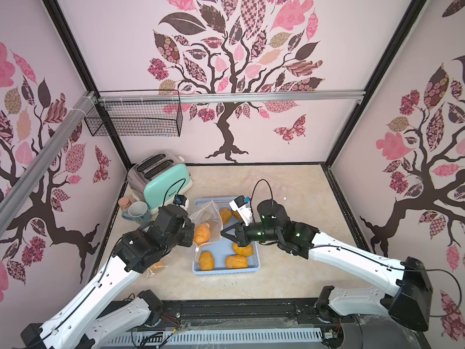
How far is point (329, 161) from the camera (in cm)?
124.0
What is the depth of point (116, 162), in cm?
116.7
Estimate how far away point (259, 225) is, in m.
0.620
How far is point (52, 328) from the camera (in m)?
0.384
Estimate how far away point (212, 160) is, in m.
1.254
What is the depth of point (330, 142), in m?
1.199
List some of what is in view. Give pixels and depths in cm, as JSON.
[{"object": "small pink cup", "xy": [124, 202], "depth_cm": 93.3}, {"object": "black base frame", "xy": [344, 331], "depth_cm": 72.0}, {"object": "white slotted cable duct", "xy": [133, 337], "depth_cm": 71.6}, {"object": "white blue ceramic mug", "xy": [137, 209], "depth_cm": 94.4}]
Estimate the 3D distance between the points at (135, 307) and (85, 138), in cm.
64.7
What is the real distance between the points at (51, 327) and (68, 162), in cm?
58.3
